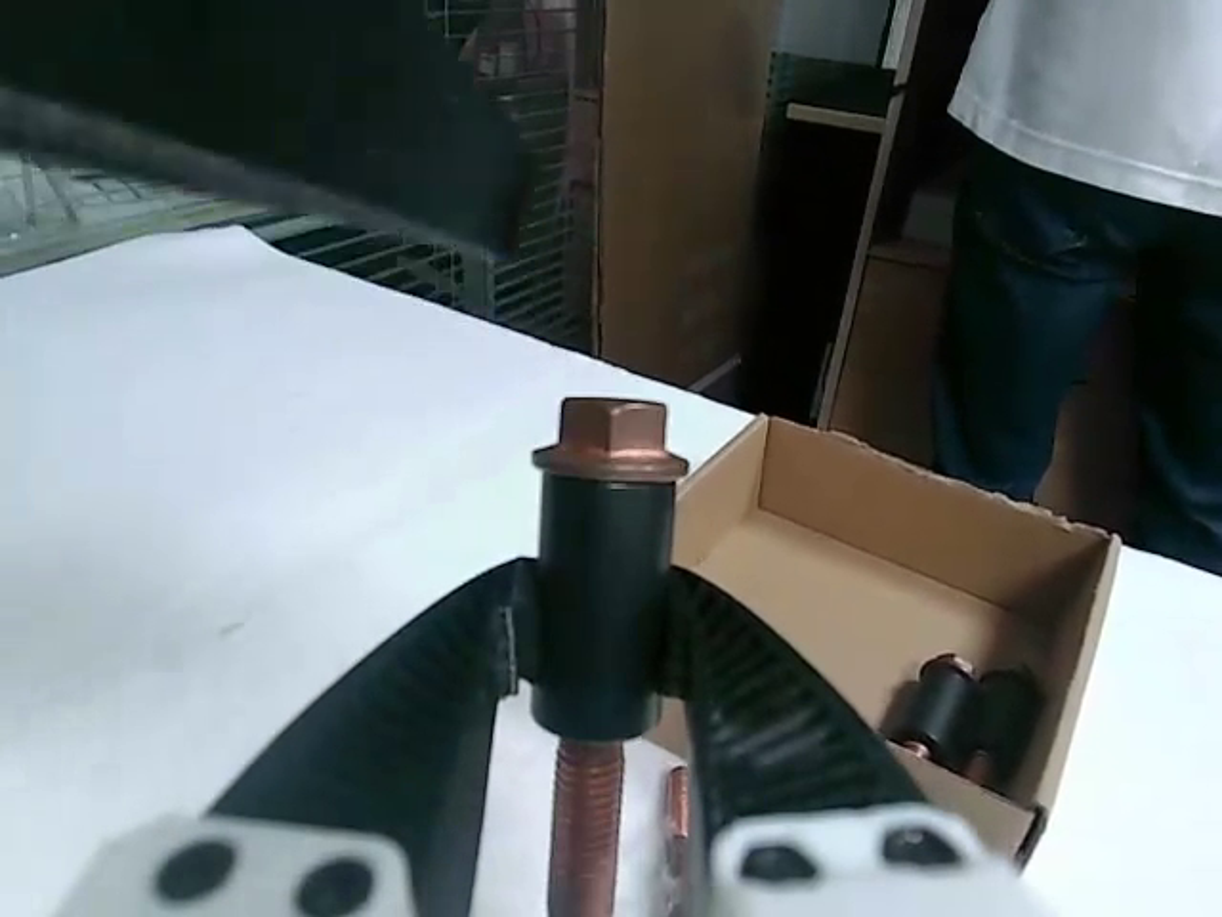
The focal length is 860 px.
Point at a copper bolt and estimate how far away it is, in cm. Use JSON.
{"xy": [583, 807], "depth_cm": 14.4}
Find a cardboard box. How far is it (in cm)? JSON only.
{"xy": [842, 543], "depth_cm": 41.5}
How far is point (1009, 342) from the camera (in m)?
1.018
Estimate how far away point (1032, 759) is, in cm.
27.7
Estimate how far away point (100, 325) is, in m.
0.553
